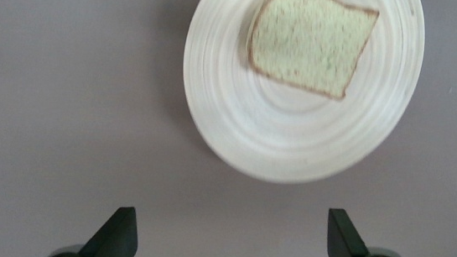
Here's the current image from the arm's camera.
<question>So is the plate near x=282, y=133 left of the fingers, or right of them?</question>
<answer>right</answer>
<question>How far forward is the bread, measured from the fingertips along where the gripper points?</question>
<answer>8.6 inches</answer>
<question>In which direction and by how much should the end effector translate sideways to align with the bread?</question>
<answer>right 2.9 inches</answer>
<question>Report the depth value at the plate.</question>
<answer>16.9 inches</answer>
